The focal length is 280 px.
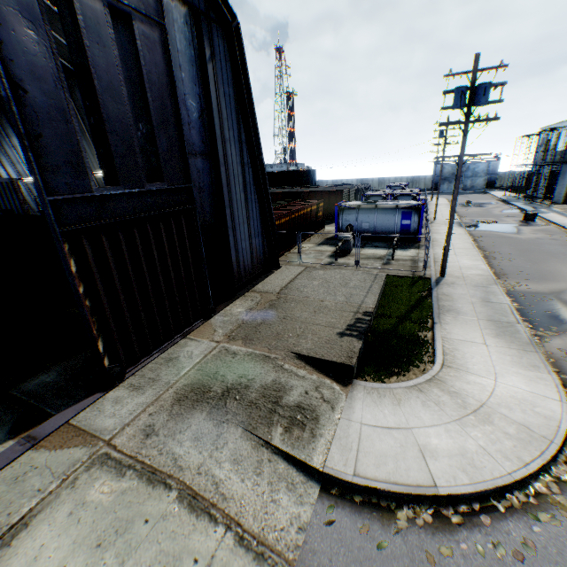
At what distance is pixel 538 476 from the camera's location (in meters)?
5.69

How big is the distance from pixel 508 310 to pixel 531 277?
552 centimetres

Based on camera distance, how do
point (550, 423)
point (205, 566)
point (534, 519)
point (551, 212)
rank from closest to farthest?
point (205, 566) → point (534, 519) → point (550, 423) → point (551, 212)

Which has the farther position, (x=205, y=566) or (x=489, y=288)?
(x=489, y=288)

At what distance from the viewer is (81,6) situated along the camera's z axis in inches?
251

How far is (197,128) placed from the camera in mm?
10141

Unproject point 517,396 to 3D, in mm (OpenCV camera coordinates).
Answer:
(6135, 2957, 7422)

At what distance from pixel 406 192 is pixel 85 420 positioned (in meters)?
32.9

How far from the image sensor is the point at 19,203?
2052cm

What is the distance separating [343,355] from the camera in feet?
28.4

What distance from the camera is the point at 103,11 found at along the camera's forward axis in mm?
6789

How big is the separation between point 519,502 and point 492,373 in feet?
12.2

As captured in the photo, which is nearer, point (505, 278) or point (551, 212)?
point (505, 278)

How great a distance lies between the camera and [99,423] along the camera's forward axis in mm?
6738

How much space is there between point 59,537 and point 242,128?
13.8 m

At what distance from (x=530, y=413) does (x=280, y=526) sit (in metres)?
6.45

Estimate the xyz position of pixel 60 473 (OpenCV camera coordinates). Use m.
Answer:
(-4.43, 3.78, 5.63)

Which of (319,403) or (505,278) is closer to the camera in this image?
(319,403)

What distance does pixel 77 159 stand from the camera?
21.7 ft

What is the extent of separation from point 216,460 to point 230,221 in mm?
9371

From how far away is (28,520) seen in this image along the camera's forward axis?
4.87 m

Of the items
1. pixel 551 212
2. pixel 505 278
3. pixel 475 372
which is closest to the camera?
pixel 475 372

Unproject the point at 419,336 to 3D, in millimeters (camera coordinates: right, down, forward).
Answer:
(5010, 1942, 10445)
